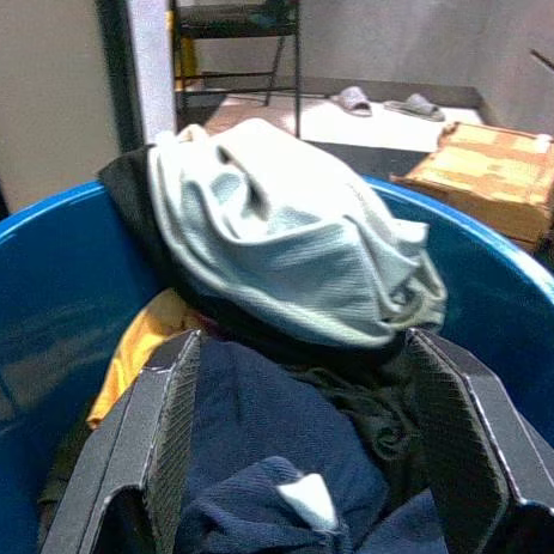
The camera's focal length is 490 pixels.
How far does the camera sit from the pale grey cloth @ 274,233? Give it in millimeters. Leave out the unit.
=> 246
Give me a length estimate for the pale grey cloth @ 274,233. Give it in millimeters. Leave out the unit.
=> 197
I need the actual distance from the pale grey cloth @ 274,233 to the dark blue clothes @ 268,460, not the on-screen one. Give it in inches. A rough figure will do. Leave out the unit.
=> 4
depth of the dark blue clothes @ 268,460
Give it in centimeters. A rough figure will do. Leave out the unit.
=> 20
